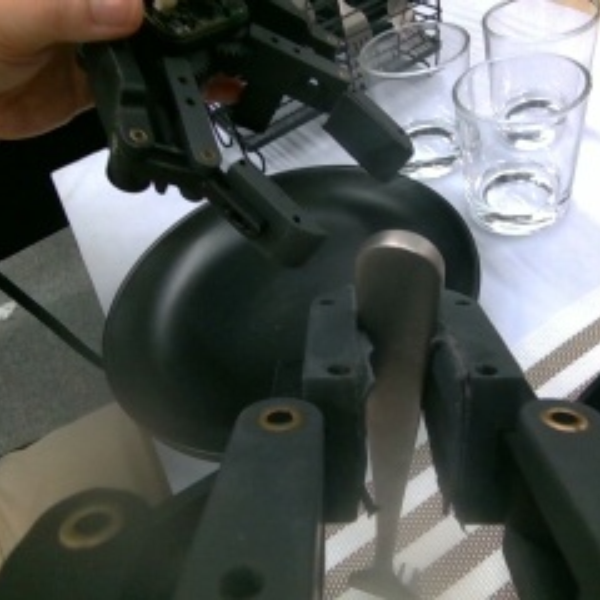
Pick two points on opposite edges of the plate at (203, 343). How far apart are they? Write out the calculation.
Real size ≈ 21.0 cm
Opposite edges: (112, 391), (434, 193)
Size in the image = √((434 − 112)² + (391 − 193)²) = 378 px
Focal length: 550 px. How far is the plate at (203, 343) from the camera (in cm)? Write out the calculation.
Depth = focal length × real size ÷ size in the image = 550 × 21.0 ÷ 378 = 30.6 cm
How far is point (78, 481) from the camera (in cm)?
38.2
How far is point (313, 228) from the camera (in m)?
0.188
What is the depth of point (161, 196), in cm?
45.2
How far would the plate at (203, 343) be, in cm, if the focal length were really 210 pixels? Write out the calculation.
Depth = focal length × real size ÷ size in the image = 210 × 21.0 ÷ 378 = 11.7 cm
